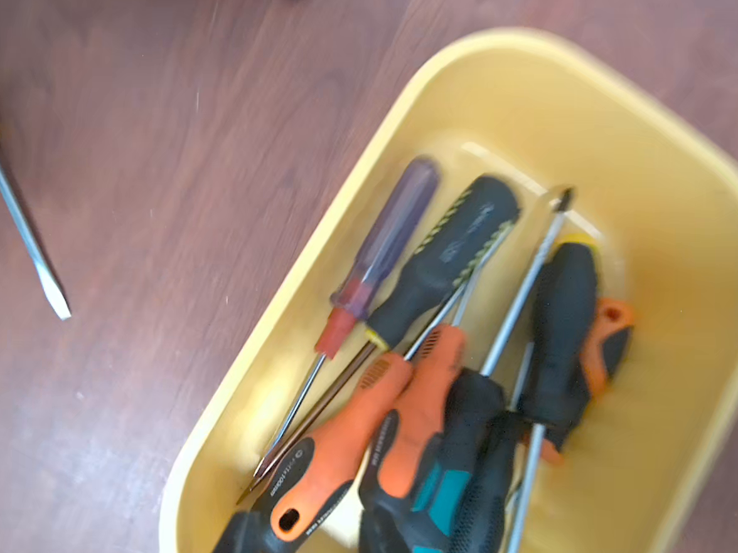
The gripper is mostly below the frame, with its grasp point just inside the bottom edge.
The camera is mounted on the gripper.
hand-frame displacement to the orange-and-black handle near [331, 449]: right 0.007 m, down 0.052 m and forward 0.077 m
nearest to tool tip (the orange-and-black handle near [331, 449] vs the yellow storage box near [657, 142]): the orange-and-black handle
